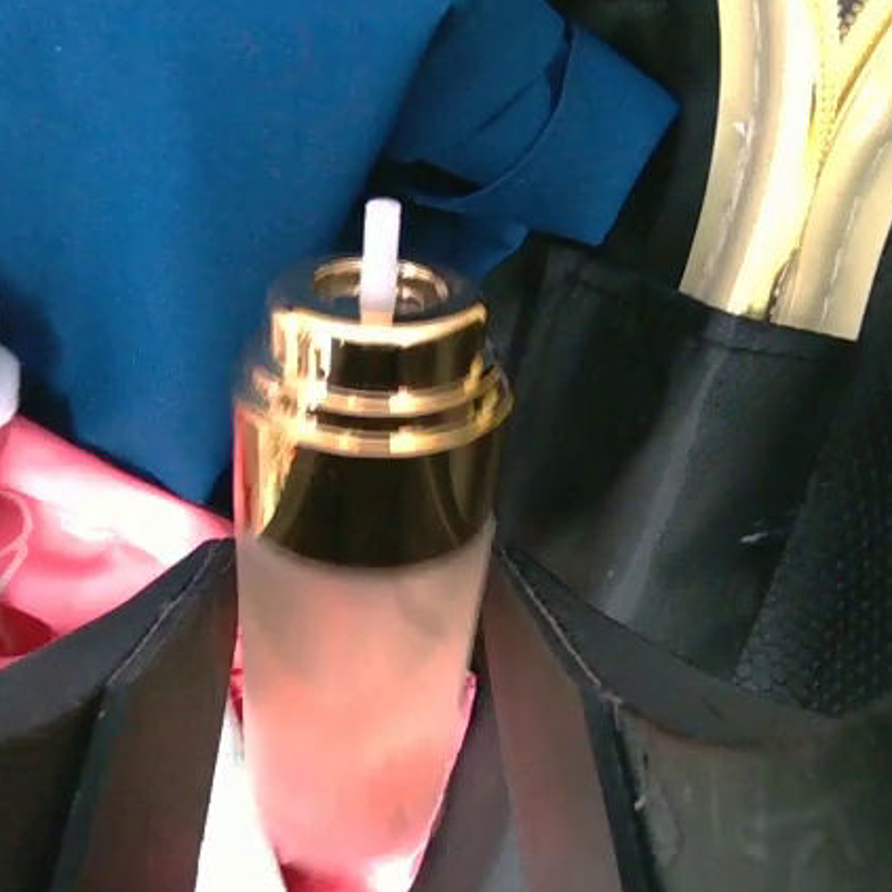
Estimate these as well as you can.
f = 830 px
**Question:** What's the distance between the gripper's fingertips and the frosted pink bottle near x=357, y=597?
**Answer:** Measured from the fingertips, the frosted pink bottle near x=357, y=597 is 2.7 cm away.

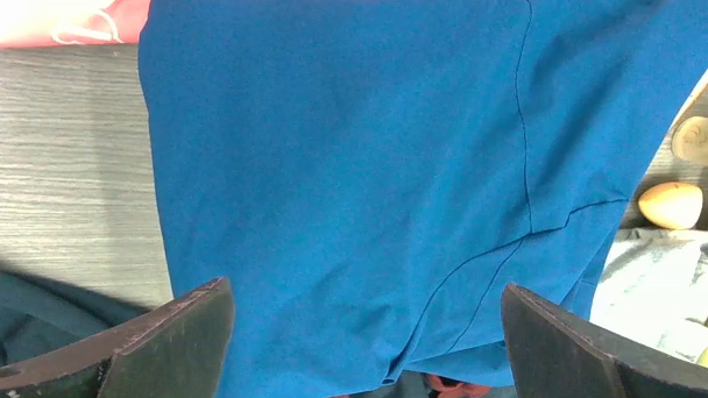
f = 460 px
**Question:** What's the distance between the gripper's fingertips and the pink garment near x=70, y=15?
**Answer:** Measured from the fingertips, the pink garment near x=70, y=15 is 20.9 cm away.

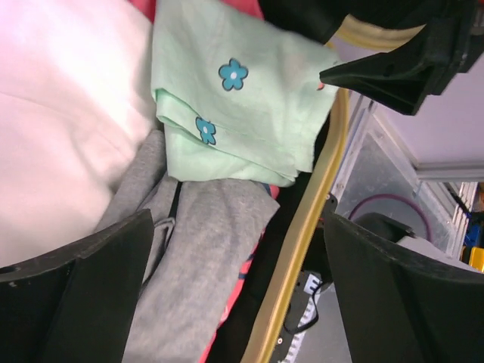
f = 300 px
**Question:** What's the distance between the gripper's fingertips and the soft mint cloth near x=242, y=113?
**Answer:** Measured from the fingertips, the soft mint cloth near x=242, y=113 is 13.5 cm away.

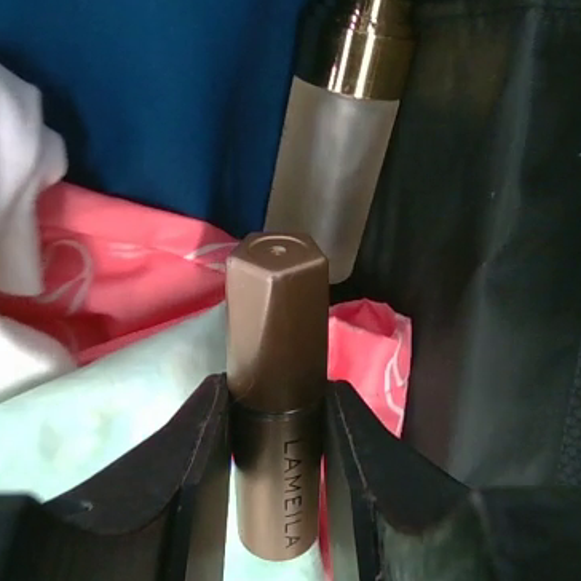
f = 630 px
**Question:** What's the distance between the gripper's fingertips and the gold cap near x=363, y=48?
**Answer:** Measured from the fingertips, the gold cap near x=363, y=48 is 11.0 cm away.

